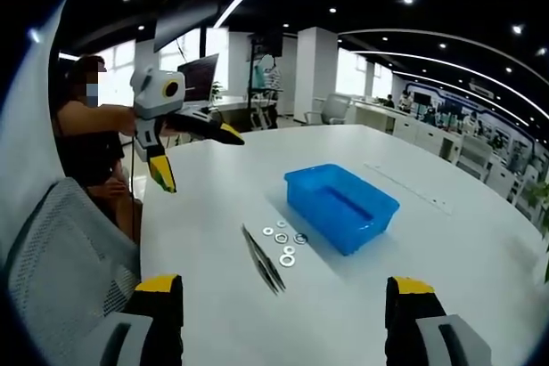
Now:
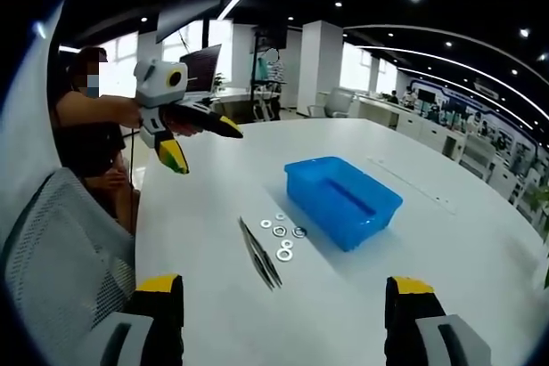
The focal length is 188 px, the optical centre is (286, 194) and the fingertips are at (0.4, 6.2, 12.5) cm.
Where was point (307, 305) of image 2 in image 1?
[310, 307]
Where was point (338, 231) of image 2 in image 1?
[337, 237]
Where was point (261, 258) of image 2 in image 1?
[265, 264]
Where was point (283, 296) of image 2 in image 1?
[285, 301]
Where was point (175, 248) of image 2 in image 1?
[179, 257]
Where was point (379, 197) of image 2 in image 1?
[376, 202]
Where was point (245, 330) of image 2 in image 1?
[249, 334]
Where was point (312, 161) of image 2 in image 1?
[311, 169]
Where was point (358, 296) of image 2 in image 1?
[358, 300]
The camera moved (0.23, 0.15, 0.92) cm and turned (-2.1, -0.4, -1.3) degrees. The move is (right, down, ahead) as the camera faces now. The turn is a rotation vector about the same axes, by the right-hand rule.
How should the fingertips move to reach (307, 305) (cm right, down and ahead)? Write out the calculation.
Match in image 1: (310, 307)
Lens distortion: too large to triangulate
Depth ≈ 17.0 cm
Right of the camera ≈ 2.2 cm
Down from the camera ≈ 11.5 cm
Offset = (right, down, depth) - fingertips = (2.2, 11.5, 17.0) - (0.4, 6.2, 12.5) = (1.8, 5.3, 4.5) cm
Would closing now pinch that exact spot? no
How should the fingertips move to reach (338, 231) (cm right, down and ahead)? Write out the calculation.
Match in image 1: (337, 237)
Lens distortion: small
Corrected for the turn = (337, 237) rotated by (2.1, 0.4, 1.3) degrees = (337, 231)
Shift in x = 337 - 338 = -1 px, too small to triangulate
Depth ≈ 23.3 cm
Right of the camera ≈ 6.7 cm
Down from the camera ≈ 4.9 cm
Offset = (right, down, depth) - fingertips = (6.7, 4.9, 23.3) - (0.4, 6.2, 12.5) = (6.3, -1.3, 10.8) cm
Would closing now pinch that exact spot? no
